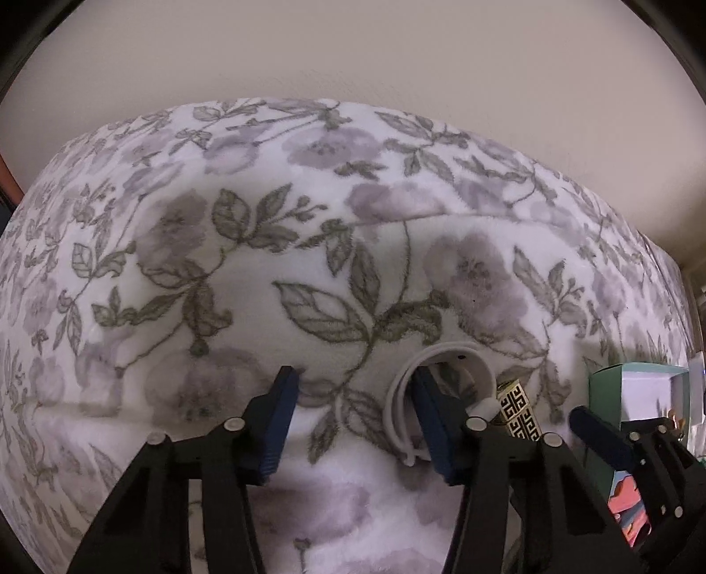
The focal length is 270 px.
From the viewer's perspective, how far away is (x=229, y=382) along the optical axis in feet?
0.388

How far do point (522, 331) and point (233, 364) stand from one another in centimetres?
16.6

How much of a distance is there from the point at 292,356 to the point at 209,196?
13.1 centimetres

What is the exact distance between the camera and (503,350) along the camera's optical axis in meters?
0.137

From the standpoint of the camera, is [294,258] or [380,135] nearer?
[294,258]

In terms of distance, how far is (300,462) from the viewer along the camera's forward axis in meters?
0.104

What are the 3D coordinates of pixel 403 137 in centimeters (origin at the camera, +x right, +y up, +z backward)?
(4.5, 13.4, -21.4)

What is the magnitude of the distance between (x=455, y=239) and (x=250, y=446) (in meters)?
0.156

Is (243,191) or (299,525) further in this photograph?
(243,191)

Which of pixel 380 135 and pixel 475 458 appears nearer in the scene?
pixel 475 458

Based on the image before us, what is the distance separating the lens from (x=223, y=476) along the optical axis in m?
0.051

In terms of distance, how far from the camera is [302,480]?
3.96 inches

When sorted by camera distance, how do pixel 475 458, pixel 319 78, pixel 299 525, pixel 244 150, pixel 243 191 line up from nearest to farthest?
1. pixel 475 458
2. pixel 299 525
3. pixel 243 191
4. pixel 244 150
5. pixel 319 78

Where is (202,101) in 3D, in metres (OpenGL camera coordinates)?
(-0.187, 0.237, -0.245)

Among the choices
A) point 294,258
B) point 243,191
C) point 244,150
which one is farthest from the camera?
point 244,150

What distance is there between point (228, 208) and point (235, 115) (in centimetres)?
14.2

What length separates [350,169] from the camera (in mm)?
187

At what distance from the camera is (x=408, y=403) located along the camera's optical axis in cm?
11.8

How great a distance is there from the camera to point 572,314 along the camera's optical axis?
0.151m

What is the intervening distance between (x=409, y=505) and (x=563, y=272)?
7.62 inches

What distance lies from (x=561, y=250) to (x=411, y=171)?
14.0 centimetres

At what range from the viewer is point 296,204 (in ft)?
0.556

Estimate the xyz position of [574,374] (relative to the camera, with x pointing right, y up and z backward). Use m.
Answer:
(0.151, -0.056, -0.133)
